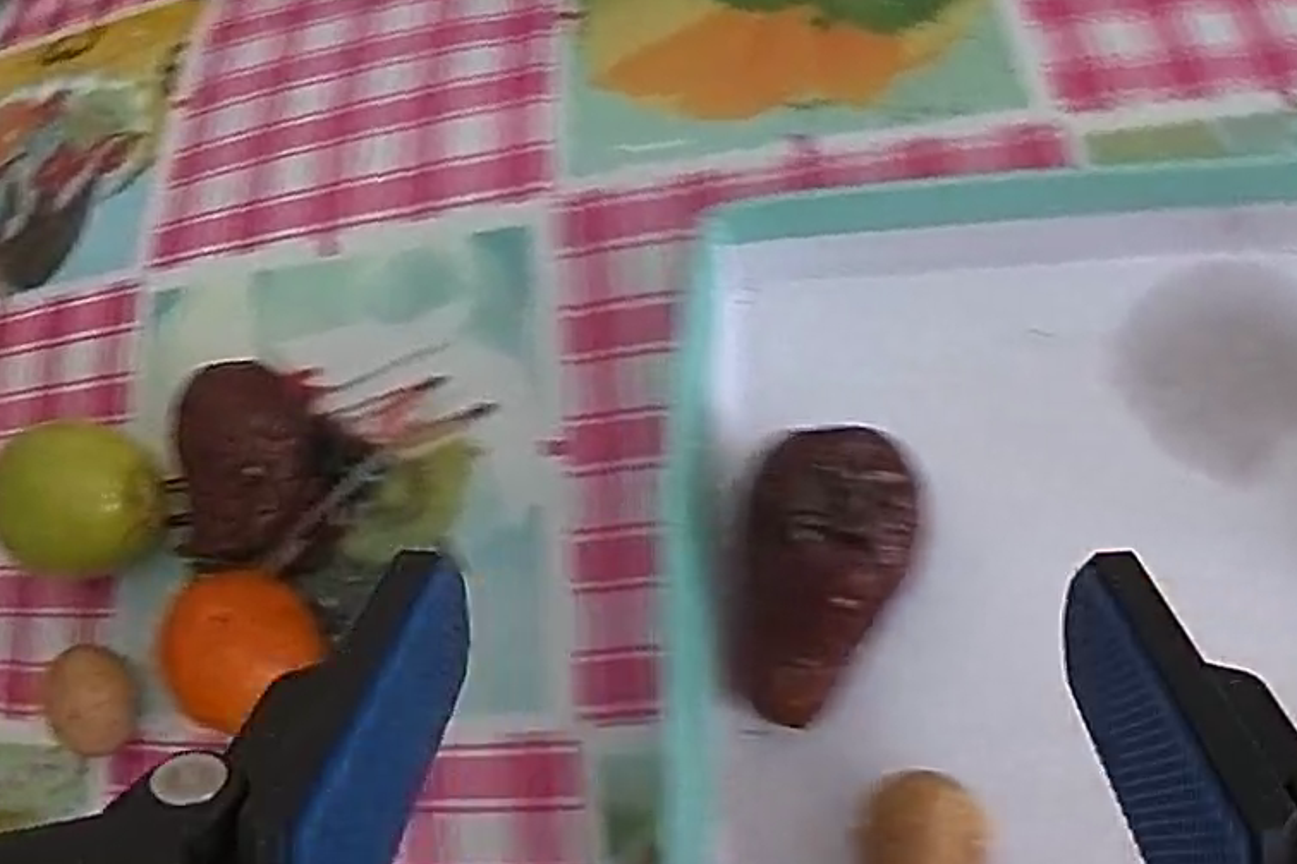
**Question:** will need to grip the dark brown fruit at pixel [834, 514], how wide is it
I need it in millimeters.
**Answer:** 29 mm

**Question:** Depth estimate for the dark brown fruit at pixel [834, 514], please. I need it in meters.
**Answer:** 0.177 m

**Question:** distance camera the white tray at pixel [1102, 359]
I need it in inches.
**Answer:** 8.5 in

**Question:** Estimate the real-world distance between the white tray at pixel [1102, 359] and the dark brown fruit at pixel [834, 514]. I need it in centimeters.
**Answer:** 7.5 cm

